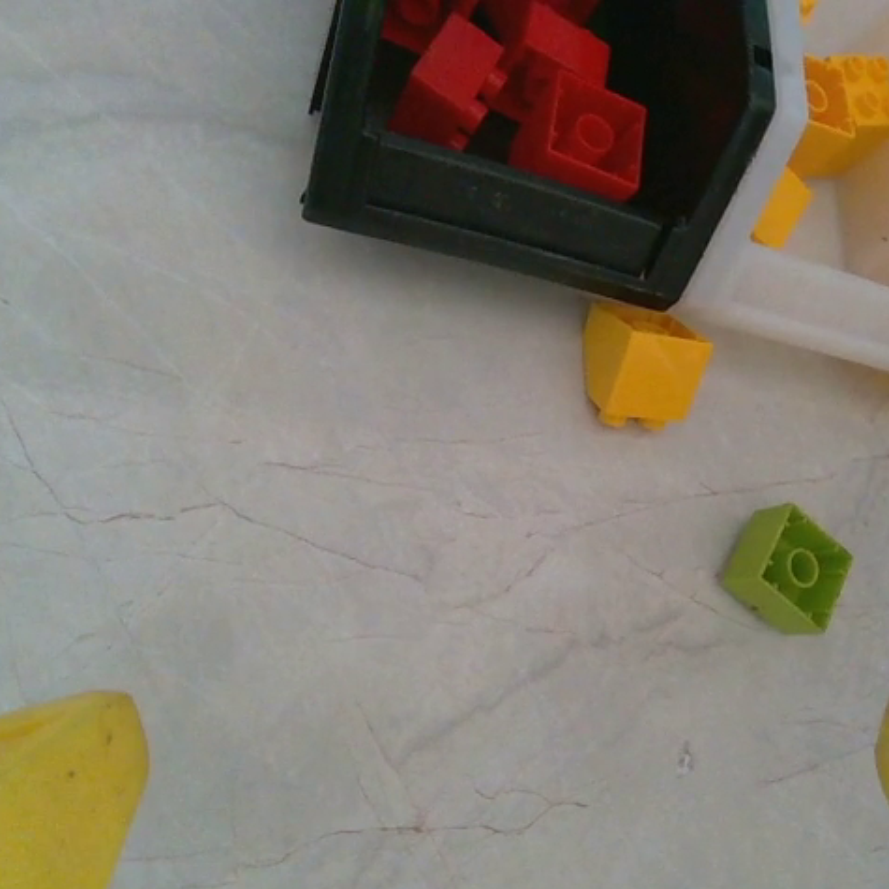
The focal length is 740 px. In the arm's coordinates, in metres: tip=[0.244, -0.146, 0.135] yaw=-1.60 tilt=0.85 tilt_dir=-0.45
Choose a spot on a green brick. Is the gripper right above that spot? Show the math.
Green brick: pixel (790, 566)
Where the gripper would land: (317, 705)
Gap right in the image ≈ 0.148 m
Gap up in the image ≈ 0.042 m
Image right, in the arm's axes = (cos(yaw), sin(yaw)) = (cos(-1.60), sin(-1.60)) = (-0.029, -1.000)
Image up, in the arm's axes = (-sin(yaw), cos(yaw)) = (1.000, -0.029)
Move = gap right * image right + gap up * image up = 0.148 * (-0.029, -1.000) + 0.042 * (1.000, -0.029) = (0.038, -0.149) m
Target = tip + move = (0.244, -0.146) + (0.038, -0.149) = (0.282, -0.295) m
Length of the move = sqrt(0.038^2 + (-0.149)^2) = 0.154 m
Lined up (within 0.02 m)? 0.154 >= 0.02, so no
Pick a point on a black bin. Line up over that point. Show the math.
Black bin: pixel (478, 206)
Where the gripper would land: (317, 705)
Gap right in the image ≈ 0.027 m
Gap up in the image ≈ 0.135 m
Image right, in the arm's axes = (cos(yaw), sin(yaw)) = (cos(-1.60), sin(-1.60)) = (-0.029, -1.000)
Image up, in the arm's axes = (-sin(yaw), cos(yaw)) = (1.000, -0.029)
Move = gap right * image right + gap up * image up = 0.027 * (-0.029, -1.000) + 0.135 * (1.000, -0.029) = (0.134, -0.031) m
Target = tip + move = (0.244, -0.146) + (0.134, -0.031) = (0.378, -0.177) m
Length of the move = sqrt(0.134^2 + (-0.031)^2) = 0.138 m
Lined up before moving (within 0.02 m)? 0.138 >= 0.02, so no
